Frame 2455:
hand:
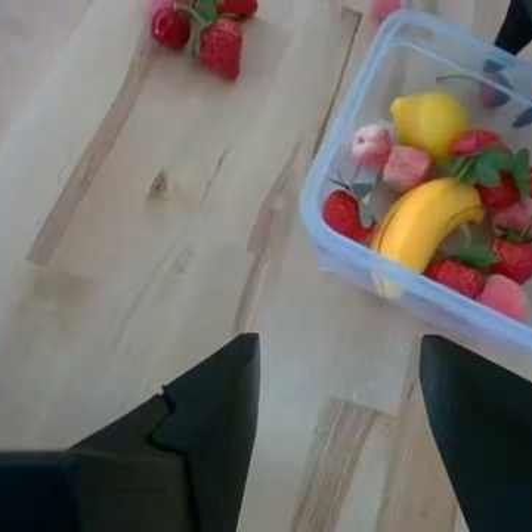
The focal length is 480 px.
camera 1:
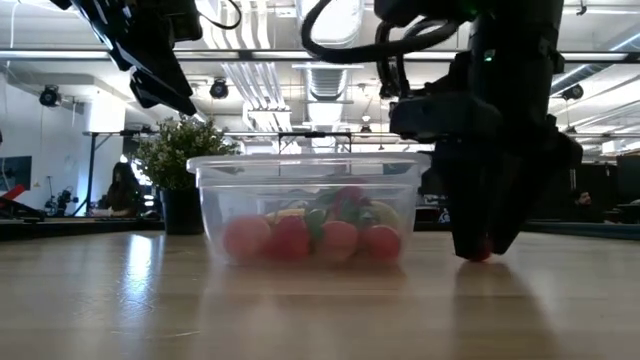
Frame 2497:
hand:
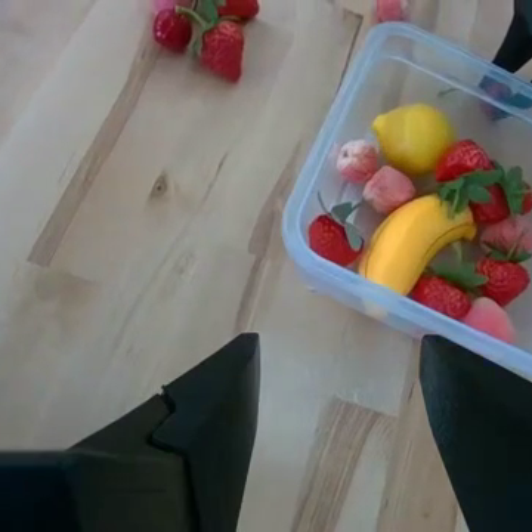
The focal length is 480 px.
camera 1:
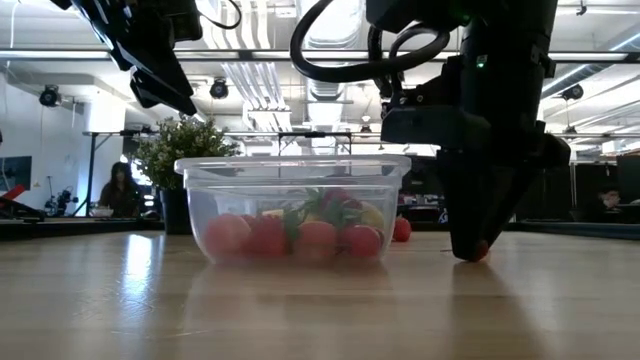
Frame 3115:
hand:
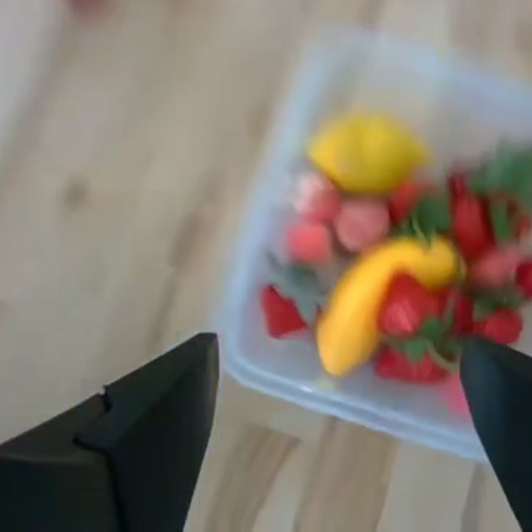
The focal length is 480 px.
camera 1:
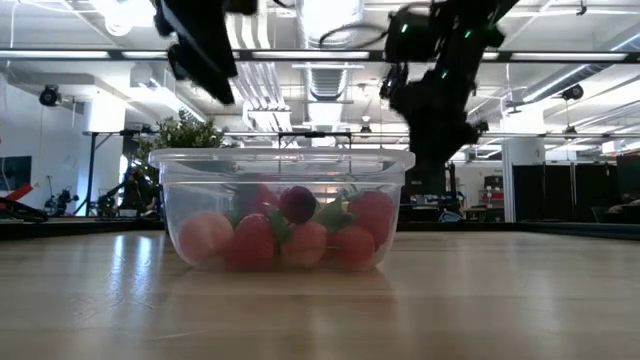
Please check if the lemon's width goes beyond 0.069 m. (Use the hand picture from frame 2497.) Nope
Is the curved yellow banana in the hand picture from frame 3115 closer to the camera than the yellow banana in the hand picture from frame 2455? Yep
